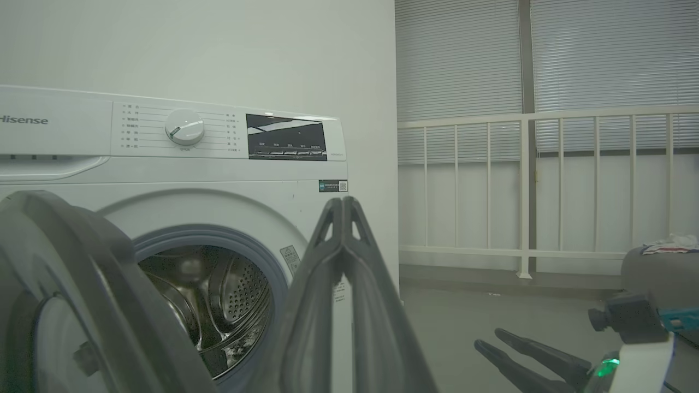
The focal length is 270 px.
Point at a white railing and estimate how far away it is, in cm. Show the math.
Position in the image: (620, 111)
Edges: (545, 112), (553, 257)
Span in pixels = √((553 - 545)² + (257 - 112)²) = 145 px
True span ≈ 92.7 cm
Distance = focal length × true span / span in pixels = 270 × 92.7 / 145 = 172.6 cm
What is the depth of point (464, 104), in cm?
186.3
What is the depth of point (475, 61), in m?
1.800
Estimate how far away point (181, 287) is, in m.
0.749
